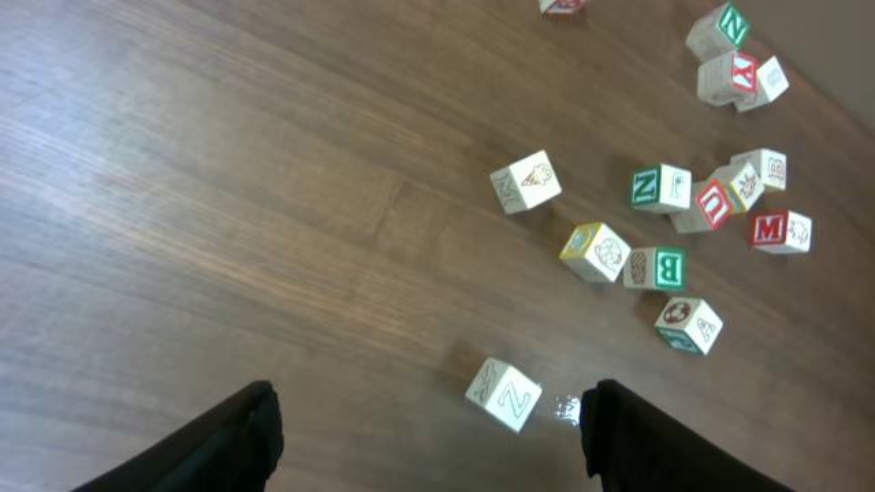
Q1. If the frame stays fixed, which way must the picture move to put the pale cube at (688, 325) in the centre, right or left?
A1. left

Q2. Sliding the pale cube at (688, 325) straight sideways out of the frame, which way is the shorter trip, right or left?
A2. right

